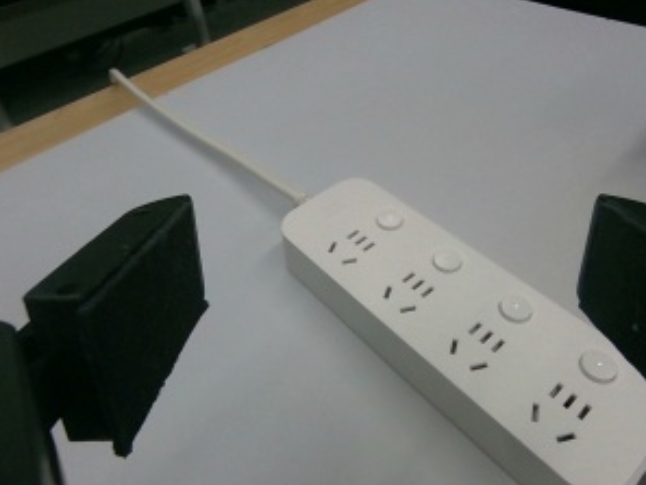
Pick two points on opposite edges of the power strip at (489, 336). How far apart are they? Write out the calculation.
Real size ~ 7.3 cm
Edge pixels: (432, 400), (533, 289)
Apparent size = sqrt((533 - 432)**2 + (400 - 289)**2) = 150 px
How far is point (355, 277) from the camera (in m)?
0.242
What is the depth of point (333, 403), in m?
0.229
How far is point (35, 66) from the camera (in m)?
1.785
